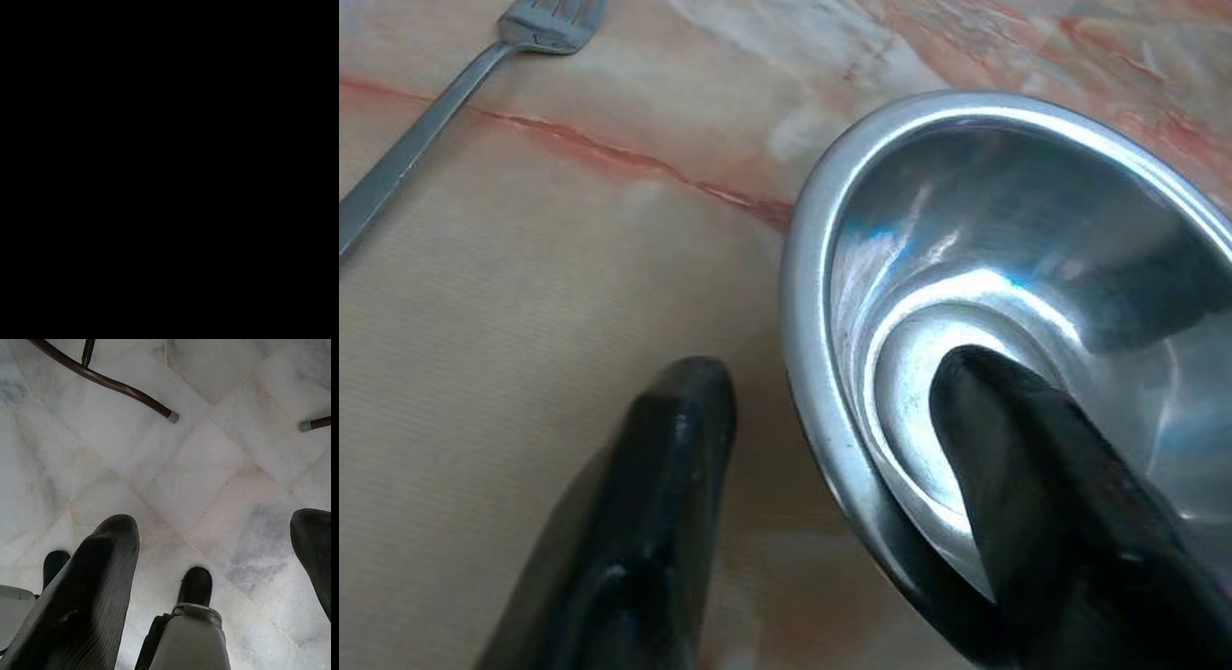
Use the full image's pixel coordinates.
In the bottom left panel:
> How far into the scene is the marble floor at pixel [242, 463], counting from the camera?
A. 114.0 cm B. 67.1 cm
B
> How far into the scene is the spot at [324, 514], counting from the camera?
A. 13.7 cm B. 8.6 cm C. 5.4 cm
B
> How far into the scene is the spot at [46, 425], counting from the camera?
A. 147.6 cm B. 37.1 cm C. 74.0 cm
C
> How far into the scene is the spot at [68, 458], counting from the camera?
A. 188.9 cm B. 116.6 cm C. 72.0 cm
C
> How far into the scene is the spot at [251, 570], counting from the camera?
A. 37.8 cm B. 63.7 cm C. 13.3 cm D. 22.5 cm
B
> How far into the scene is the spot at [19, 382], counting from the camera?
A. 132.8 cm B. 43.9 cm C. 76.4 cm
C
